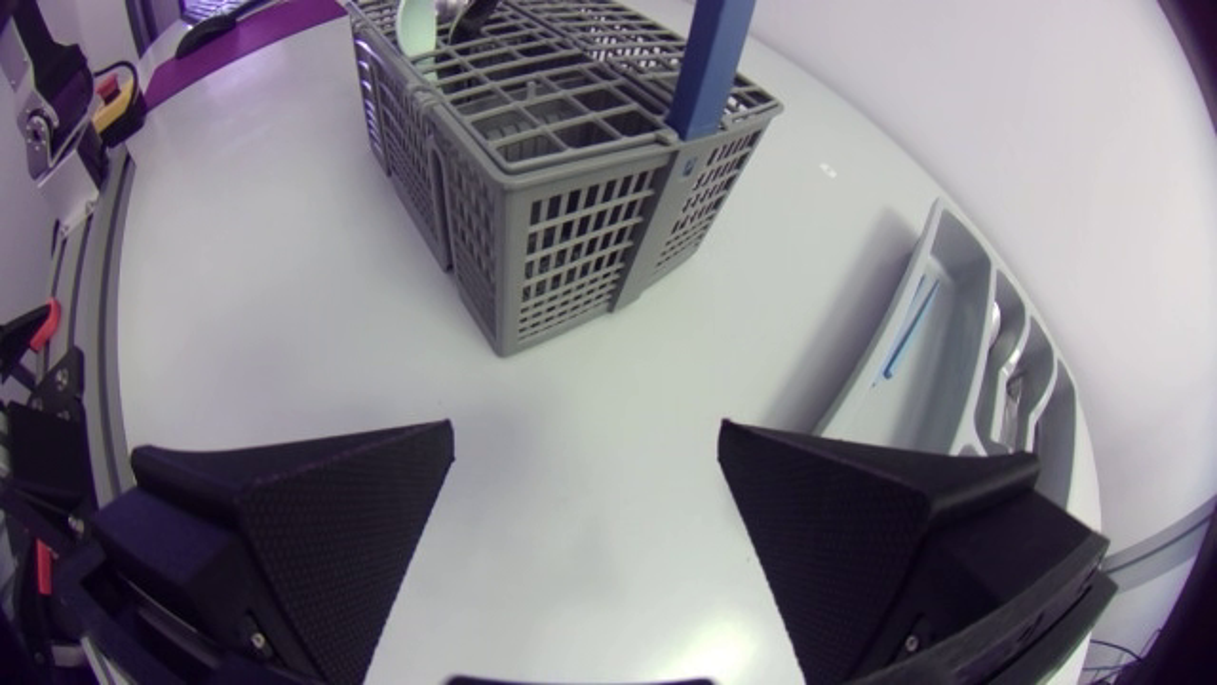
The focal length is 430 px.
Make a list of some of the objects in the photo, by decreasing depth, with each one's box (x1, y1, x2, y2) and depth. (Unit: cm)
light green utensil: [396, 0, 437, 57]; 13.4 cm
gray plastic cutlery basket: [348, 0, 782, 356]; 11.3 cm

